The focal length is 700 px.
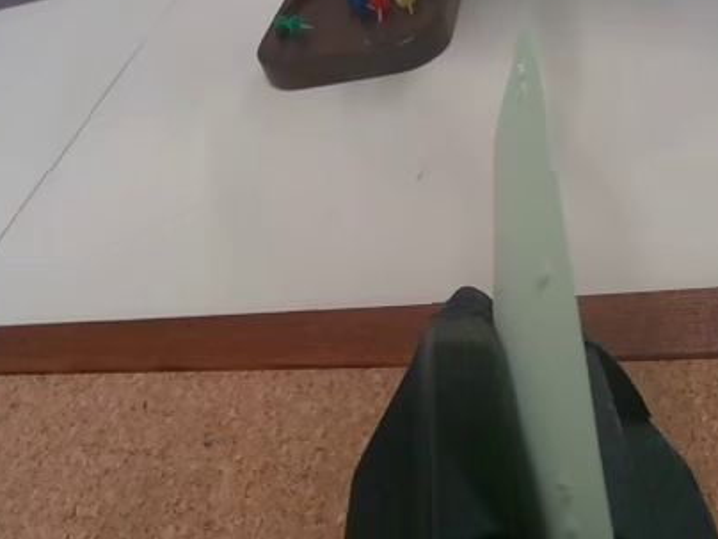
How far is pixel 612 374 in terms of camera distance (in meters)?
0.07

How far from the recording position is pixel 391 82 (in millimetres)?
298

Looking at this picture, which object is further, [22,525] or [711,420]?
[22,525]

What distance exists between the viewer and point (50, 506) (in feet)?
0.64

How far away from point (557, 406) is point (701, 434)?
94 mm

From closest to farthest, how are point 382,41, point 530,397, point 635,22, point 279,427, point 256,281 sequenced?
1. point 530,397
2. point 279,427
3. point 256,281
4. point 635,22
5. point 382,41

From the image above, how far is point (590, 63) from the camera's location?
0.845 ft

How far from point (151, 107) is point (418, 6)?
14.6 centimetres

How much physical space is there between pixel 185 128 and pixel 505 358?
29.0 cm

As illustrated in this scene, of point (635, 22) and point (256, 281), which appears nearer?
point (256, 281)

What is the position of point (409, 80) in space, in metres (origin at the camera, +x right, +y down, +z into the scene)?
(0.022, -0.079, 0.294)

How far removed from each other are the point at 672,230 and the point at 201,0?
34.8 centimetres

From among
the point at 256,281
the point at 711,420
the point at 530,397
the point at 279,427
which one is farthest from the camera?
the point at 256,281

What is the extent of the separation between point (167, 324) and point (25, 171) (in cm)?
18.6

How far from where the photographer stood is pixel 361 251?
0.23 metres

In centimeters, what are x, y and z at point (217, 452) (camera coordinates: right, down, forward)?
(-3.6, 4.8, 18.7)

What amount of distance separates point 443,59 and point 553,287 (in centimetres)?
24.2

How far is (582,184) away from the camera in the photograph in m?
0.22

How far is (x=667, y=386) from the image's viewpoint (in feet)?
0.49

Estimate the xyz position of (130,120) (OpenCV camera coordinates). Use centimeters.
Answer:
(-11.3, -7.5, 36.2)

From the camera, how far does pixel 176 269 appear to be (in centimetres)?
26.0

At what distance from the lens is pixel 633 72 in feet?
0.80

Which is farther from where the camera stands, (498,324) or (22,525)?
(22,525)
